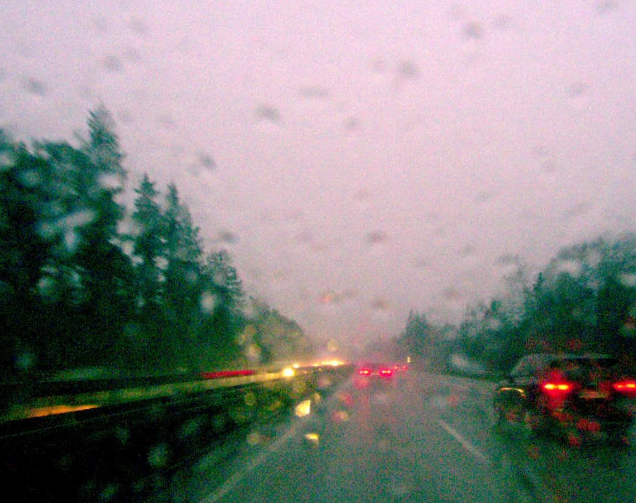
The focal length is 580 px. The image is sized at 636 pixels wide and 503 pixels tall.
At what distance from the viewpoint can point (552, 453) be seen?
867cm

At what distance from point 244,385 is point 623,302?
12.5m

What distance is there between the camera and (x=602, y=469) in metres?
8.23

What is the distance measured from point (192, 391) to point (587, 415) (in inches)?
336

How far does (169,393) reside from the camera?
1190 cm

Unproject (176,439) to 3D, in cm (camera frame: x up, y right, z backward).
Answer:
(-333, -253, -1032)

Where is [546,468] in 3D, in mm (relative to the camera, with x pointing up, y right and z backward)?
(-3316, 3596, -8441)

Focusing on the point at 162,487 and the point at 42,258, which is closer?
the point at 162,487

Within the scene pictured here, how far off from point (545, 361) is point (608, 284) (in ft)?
5.06

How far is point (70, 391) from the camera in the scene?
7.86 m

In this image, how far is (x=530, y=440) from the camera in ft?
28.7

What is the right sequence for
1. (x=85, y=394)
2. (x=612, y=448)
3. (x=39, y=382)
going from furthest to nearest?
(x=612, y=448) → (x=85, y=394) → (x=39, y=382)

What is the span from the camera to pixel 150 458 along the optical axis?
7.63 metres

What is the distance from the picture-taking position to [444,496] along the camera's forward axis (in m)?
5.96

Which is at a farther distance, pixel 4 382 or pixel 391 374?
pixel 391 374

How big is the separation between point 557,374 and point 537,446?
1.18m

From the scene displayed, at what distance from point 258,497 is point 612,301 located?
6.36 meters

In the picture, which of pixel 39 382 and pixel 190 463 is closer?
pixel 39 382

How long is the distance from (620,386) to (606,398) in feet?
0.97

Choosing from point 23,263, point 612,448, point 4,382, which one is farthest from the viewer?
point 23,263

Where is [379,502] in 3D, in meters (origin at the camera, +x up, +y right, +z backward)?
(-2.68, 0.67, -5.99)

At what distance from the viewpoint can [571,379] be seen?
8.78 m

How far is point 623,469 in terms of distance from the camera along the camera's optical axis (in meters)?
8.35
